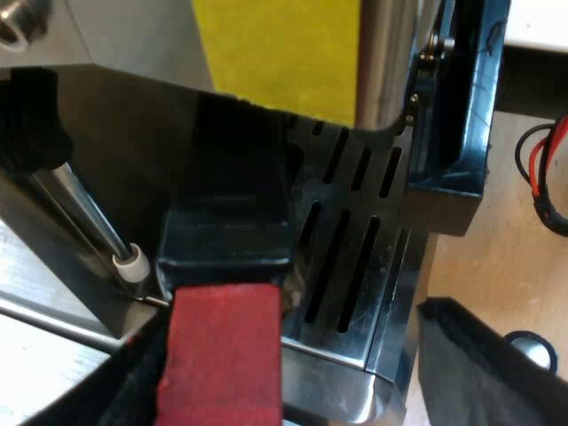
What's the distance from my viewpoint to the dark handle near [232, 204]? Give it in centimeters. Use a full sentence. The image puts the dark handle near [232, 204] at a depth of 9.8 centimetres.
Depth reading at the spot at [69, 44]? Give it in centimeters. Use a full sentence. The camera depth at the spot at [69, 44] is 10.0 centimetres.
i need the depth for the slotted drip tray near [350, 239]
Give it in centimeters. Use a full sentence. The camera is separated from the slotted drip tray near [350, 239] by 26.8 centimetres.
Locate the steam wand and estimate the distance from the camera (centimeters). [80, 209], 18.9 centimetres
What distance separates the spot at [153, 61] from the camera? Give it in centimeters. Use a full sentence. Looking through the camera, the spot at [153, 61] is about 9.6 centimetres away.
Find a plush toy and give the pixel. I can't tell, because I don't see any plush toy.
